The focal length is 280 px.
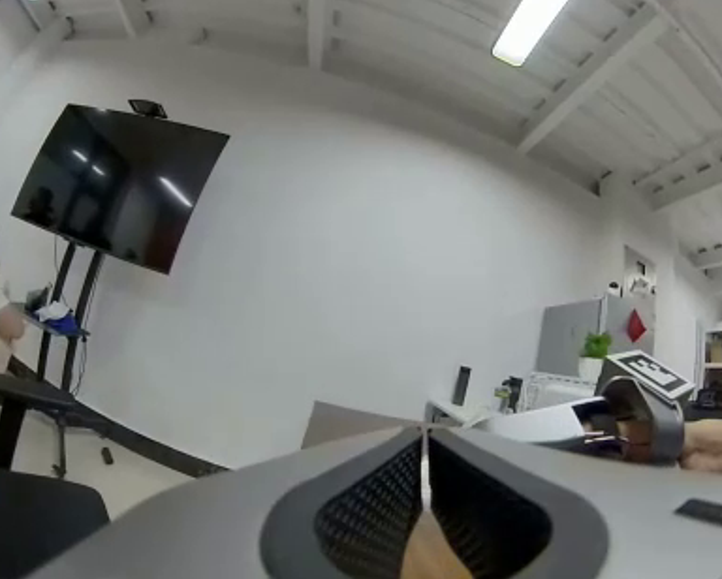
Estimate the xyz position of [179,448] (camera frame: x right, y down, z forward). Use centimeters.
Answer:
(-96.7, 80.8, 128.3)

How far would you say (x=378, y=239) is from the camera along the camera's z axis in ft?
5.138

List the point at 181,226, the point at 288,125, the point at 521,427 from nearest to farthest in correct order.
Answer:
the point at 521,427, the point at 181,226, the point at 288,125

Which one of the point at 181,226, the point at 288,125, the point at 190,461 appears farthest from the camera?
the point at 288,125

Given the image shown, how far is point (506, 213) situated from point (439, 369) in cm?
111.7

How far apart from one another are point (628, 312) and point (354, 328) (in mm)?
1510

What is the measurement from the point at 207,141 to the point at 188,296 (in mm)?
765

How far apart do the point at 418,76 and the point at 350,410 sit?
2.108 m

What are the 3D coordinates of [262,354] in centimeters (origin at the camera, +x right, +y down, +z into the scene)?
(-50.4, 32.5, 141.6)

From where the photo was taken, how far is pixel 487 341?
1.538 meters

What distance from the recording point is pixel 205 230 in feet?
4.864

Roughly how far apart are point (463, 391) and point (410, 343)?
1.299ft

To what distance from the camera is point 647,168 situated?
4.891 ft

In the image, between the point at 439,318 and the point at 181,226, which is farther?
the point at 439,318

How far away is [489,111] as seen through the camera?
175.2cm

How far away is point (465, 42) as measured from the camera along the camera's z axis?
132.6 cm

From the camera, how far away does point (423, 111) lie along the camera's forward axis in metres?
1.745

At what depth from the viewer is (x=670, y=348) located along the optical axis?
1.543 metres

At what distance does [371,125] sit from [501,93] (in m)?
0.940

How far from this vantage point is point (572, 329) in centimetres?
131.2

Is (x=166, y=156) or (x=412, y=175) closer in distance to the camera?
(x=166, y=156)

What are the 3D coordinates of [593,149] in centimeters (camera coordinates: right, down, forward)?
(178.4, -113.6, 163.4)
